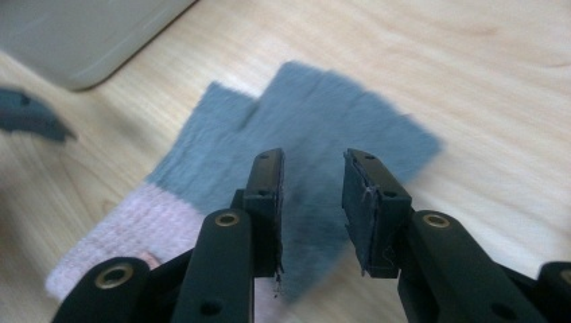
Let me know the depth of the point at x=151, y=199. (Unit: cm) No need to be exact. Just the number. 14
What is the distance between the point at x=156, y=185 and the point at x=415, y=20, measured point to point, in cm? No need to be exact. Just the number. 19
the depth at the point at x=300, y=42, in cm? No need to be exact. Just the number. 19
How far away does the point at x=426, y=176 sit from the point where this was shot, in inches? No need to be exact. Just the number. 6
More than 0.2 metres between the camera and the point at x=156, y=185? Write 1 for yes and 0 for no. 0
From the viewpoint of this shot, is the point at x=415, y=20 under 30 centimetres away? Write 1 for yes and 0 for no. 1
